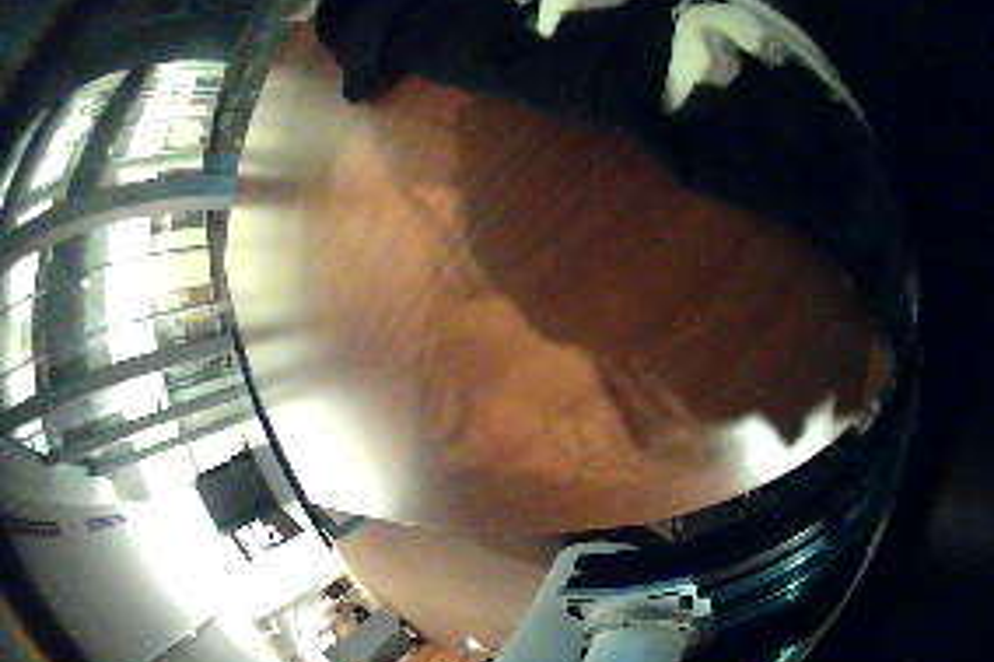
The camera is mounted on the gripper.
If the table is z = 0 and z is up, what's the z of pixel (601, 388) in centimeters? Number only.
0.0

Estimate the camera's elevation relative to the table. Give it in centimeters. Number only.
9.0

